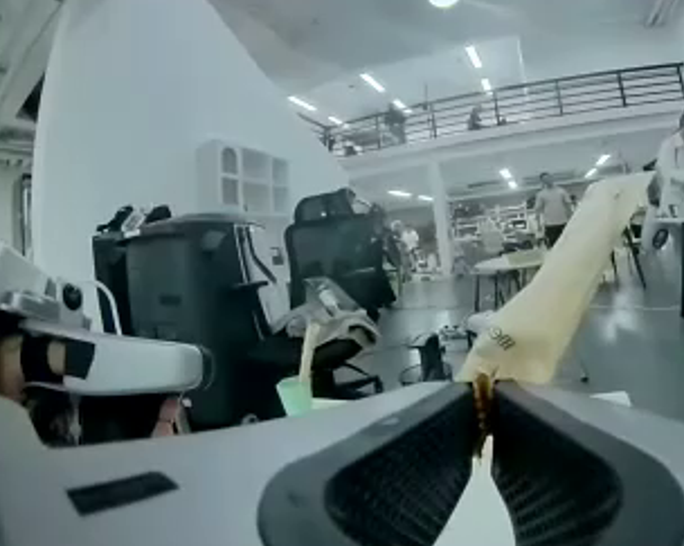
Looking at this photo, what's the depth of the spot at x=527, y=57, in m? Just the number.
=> 5.019
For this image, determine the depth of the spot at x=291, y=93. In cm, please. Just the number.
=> 754.2
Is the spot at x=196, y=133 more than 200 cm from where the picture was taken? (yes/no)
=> yes
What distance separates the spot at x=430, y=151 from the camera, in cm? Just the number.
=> 610.6
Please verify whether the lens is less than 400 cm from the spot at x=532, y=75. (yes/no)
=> no
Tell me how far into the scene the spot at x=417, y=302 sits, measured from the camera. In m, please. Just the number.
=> 4.535
